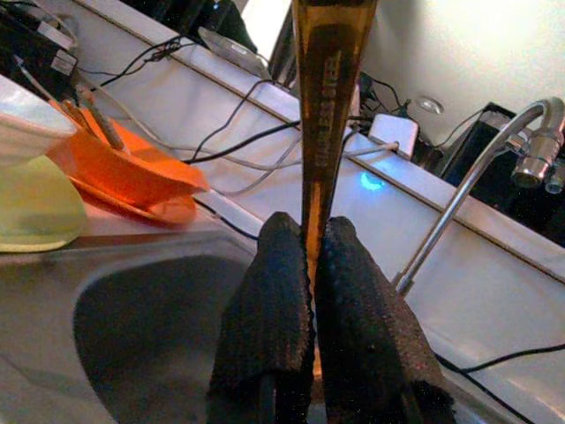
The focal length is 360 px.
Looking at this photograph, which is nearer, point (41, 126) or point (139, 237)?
point (41, 126)

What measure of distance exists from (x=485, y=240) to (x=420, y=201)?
0.354ft

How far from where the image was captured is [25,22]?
597mm

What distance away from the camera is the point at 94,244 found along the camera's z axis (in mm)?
265

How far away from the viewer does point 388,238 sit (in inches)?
21.08

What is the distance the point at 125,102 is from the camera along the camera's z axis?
640 millimetres

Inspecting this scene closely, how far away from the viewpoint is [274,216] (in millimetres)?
90

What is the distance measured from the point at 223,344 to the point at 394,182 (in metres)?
0.51

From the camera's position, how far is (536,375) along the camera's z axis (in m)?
0.50

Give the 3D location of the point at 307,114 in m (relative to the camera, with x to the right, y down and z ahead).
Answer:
(0.005, -0.017, 0.064)

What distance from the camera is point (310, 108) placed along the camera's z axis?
63 millimetres

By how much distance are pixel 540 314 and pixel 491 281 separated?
0.08m

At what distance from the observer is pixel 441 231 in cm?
47.1

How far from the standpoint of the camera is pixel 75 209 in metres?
0.26

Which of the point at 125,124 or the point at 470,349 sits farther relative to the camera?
the point at 125,124

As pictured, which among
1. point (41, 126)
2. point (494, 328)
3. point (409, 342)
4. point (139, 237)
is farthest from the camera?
point (494, 328)

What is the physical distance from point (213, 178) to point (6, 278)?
435 millimetres

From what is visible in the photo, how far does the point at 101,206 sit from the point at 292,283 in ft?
1.05

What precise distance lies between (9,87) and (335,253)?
297 millimetres

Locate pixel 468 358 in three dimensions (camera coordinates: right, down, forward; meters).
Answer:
(0.272, 0.221, 0.511)

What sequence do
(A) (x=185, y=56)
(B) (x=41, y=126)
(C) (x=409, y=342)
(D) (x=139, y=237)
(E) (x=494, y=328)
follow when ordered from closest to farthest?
(C) (x=409, y=342), (B) (x=41, y=126), (D) (x=139, y=237), (E) (x=494, y=328), (A) (x=185, y=56)

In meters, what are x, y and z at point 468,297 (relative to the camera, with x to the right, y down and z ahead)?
(0.275, 0.133, 0.518)

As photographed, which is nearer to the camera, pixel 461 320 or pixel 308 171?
pixel 308 171
